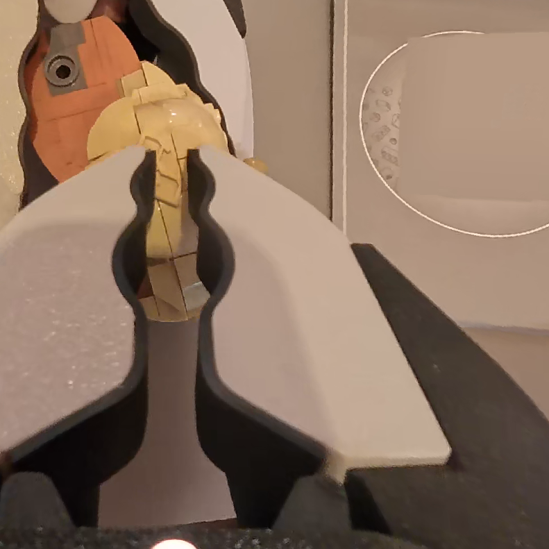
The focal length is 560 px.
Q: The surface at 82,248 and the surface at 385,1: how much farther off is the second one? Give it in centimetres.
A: ~20.2 centimetres
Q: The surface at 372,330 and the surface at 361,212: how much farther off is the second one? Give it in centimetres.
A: ~17.8 centimetres
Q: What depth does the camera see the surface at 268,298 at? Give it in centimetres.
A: ~8.7 centimetres
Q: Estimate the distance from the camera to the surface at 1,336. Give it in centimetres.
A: ~7.4 centimetres
